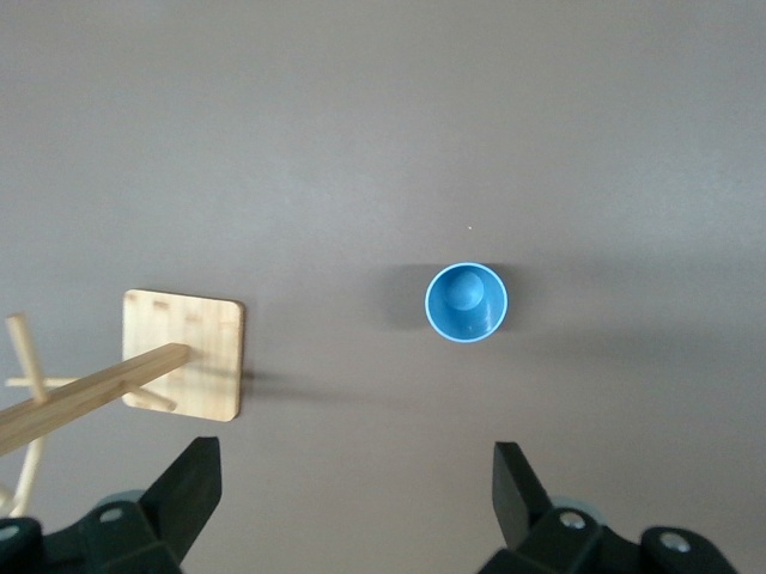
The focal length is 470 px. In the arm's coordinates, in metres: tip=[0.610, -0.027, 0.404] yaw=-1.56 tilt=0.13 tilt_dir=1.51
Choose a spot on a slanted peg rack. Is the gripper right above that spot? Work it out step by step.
Slanted peg rack: at (84, 396)
Spot straight below the gripper: (423, 316)
Offset right in the picture ≈ -0.301 m
Offset up in the picture ≈ -0.047 m
Picture right, in the arm's axes = (cos(yaw), sin(yaw)) = (cos(-1.56), sin(-1.56)) = (0.011, -1.000)
Picture up, in the arm's axes = (-sin(yaw), cos(yaw)) = (1.000, 0.011)
Move = offset right * picture right + offset up * picture up = -0.301 * (0.011, -1.000) + (-0.047) * (1.000, 0.011) = (-0.050, 0.300) m
New position = tip + move = (0.610, -0.027) + (-0.050, 0.300) = (0.560, 0.273) m
Length of the move = sqrt((-0.050)^2 + 0.300^2) = 0.304 m
Lined up (within 0.02 m)? 0.304 >= 0.02, so no
